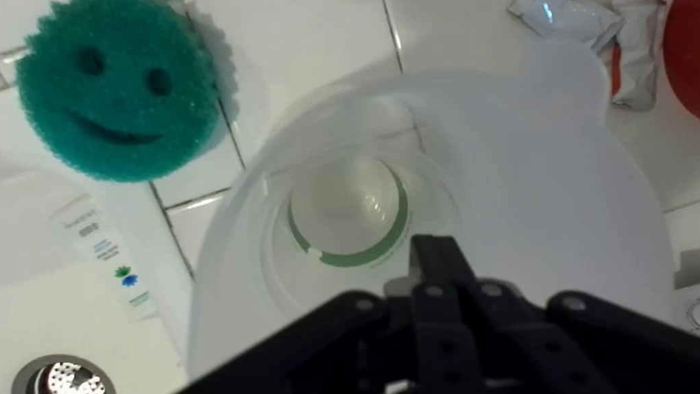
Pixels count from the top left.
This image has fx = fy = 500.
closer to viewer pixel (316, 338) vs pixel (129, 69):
pixel (316, 338)
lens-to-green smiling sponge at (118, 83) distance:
25.5cm
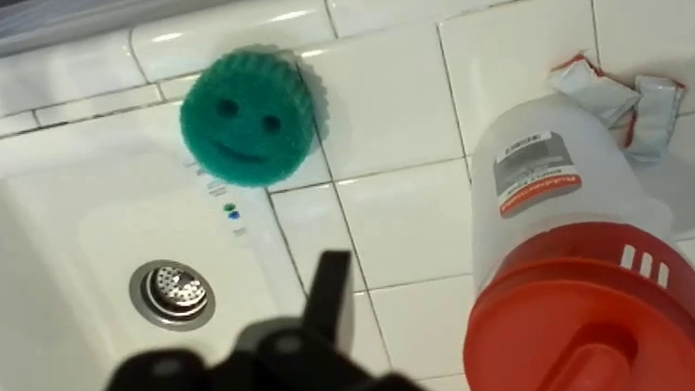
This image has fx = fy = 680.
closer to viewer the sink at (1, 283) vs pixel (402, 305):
pixel (402, 305)
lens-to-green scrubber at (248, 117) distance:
50.6cm
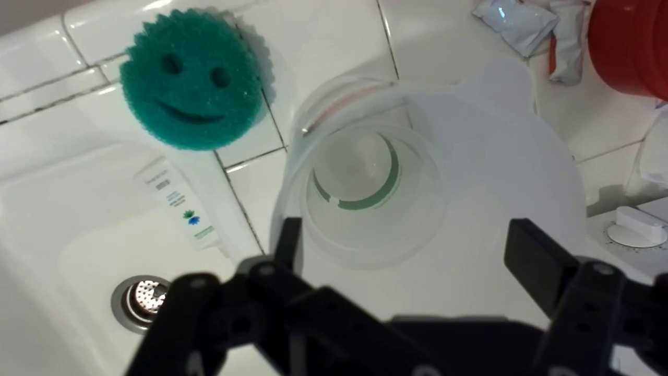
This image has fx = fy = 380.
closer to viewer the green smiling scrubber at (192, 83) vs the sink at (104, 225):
the green smiling scrubber
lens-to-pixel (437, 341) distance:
8.8cm
